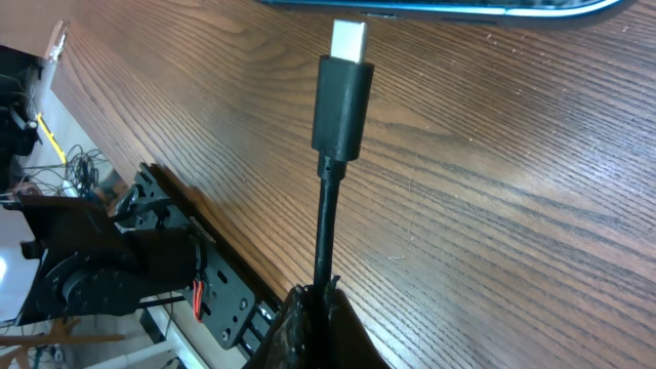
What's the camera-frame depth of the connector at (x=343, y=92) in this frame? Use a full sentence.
In this image, the depth of the connector at (x=343, y=92) is roughly 8.2 cm.
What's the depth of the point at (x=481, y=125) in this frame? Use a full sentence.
In this image, the depth of the point at (x=481, y=125) is roughly 23.1 cm.
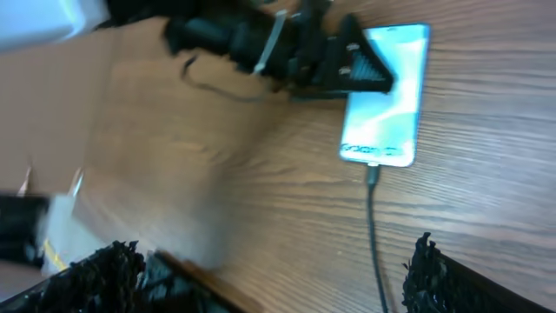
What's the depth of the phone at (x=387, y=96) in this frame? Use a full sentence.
In this image, the depth of the phone at (x=387, y=96) is roughly 31.1 cm.
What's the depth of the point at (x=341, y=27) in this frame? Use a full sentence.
In this image, the depth of the point at (x=341, y=27) is roughly 24.5 cm.
